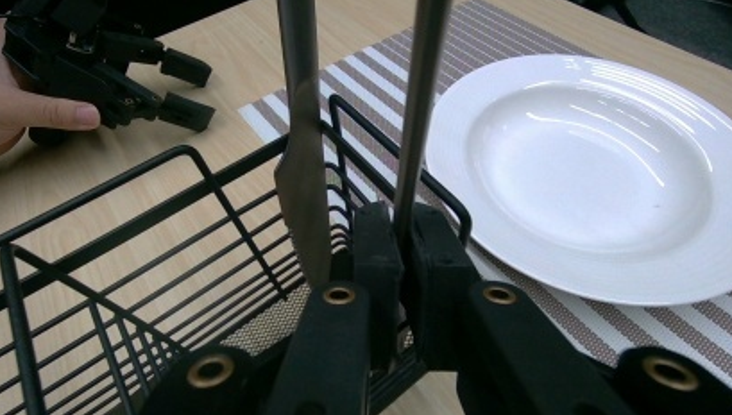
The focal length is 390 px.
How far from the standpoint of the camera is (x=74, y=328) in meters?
0.24

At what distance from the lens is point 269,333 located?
22.8cm

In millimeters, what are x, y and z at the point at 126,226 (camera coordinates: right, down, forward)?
(-75, 6, 119)

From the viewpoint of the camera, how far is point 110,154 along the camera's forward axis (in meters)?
0.32

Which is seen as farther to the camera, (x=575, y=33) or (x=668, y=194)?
(x=575, y=33)

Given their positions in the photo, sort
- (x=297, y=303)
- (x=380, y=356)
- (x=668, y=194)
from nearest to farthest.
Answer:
1. (x=380, y=356)
2. (x=297, y=303)
3. (x=668, y=194)

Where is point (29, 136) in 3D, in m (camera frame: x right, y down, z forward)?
(-0.298, -0.063, 0.338)

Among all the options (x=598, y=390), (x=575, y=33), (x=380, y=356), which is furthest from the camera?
(x=575, y=33)

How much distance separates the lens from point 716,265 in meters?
0.21

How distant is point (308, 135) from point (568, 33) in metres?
0.37

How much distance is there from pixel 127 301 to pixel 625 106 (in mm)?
375

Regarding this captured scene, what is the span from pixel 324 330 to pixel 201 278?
218 mm

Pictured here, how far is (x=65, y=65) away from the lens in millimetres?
254

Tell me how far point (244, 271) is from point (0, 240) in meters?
0.16

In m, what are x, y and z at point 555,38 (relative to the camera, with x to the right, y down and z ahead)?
(0.189, -0.169, 0.388)

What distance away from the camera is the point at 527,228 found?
251 millimetres

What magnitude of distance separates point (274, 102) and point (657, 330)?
1.065ft

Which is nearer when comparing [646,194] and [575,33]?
[646,194]

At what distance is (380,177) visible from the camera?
0.11 m

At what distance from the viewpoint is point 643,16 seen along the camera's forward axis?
4.908ft

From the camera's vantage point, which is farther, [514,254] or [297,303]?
[297,303]

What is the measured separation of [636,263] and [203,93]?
366 mm

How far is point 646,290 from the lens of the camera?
20.0 centimetres
